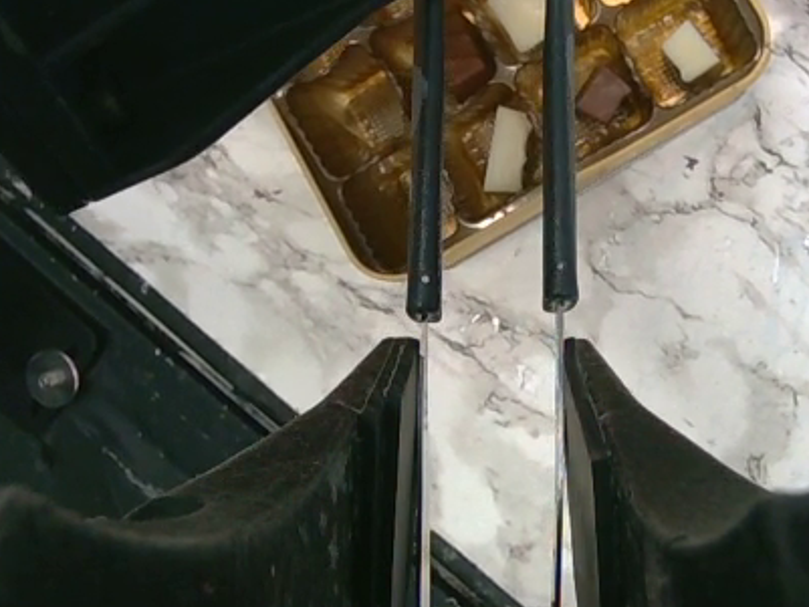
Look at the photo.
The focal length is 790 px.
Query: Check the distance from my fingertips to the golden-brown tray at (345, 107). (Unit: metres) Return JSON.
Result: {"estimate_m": 0.226}
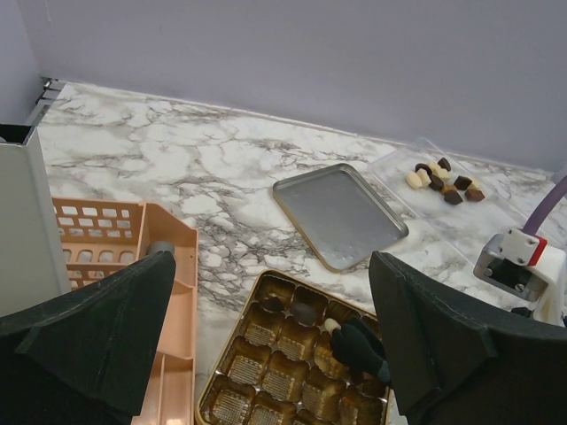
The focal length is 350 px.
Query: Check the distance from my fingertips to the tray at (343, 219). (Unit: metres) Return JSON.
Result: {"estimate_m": 0.446}
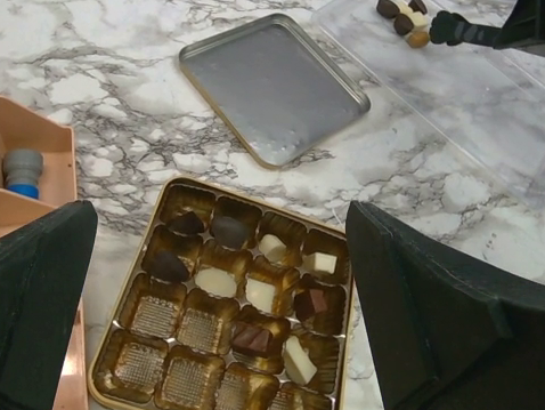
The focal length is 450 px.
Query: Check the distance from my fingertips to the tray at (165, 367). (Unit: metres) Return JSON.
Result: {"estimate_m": 0.251}
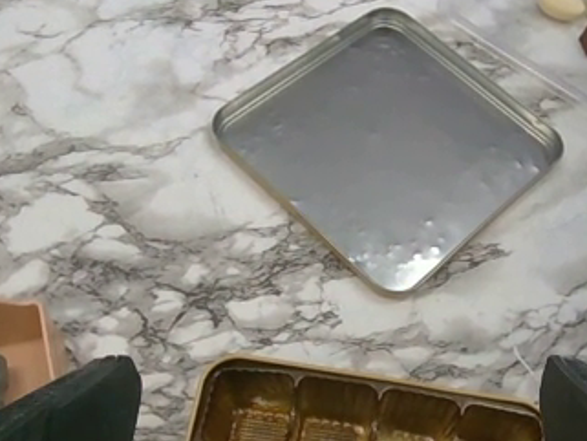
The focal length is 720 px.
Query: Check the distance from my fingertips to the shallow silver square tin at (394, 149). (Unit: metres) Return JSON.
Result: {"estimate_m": 0.371}
